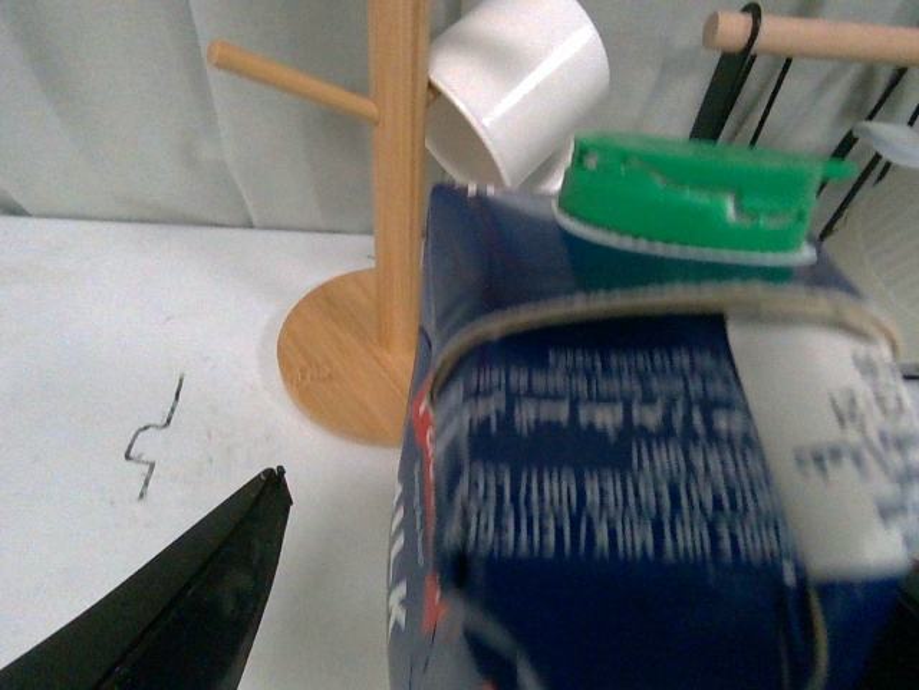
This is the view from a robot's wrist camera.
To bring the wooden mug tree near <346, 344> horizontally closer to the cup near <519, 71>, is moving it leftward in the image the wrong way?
yes
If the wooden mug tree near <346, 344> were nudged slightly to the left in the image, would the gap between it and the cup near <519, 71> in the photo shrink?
no
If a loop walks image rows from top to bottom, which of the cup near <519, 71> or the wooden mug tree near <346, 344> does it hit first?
the cup
